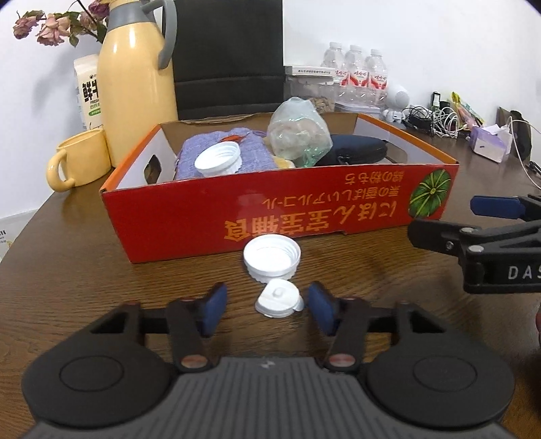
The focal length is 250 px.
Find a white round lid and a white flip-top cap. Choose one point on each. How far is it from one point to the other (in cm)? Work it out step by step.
White round lid: at (269, 255), depth ≈ 18.1 cm
White flip-top cap: at (280, 298), depth ≈ 15.6 cm
Gap in the image plane ≈ 2.5 cm
Depth gap = 18.1 − 15.6 = 2.5 cm
Straight-line distance = √(gap in the image plane² + depth gap²) = √(2.5² + 2.5²) = 3.5 cm
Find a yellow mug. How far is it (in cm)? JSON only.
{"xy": [83, 159], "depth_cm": 31.7}
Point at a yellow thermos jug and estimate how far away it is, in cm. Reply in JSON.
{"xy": [136, 83], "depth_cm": 30.1}
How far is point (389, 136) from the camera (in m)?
0.310
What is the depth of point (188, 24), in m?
0.372
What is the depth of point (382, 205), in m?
0.206
